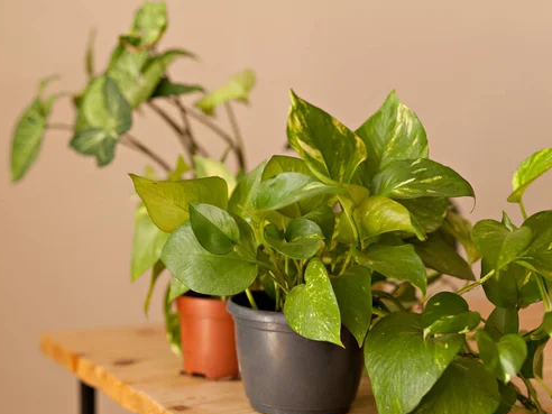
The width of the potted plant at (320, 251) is 0.31 m.
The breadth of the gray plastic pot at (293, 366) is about 0.12 m.
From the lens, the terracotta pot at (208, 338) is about 1.61 m away.
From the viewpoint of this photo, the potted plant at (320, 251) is 1.41 m away.
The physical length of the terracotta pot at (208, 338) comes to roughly 0.10 m.
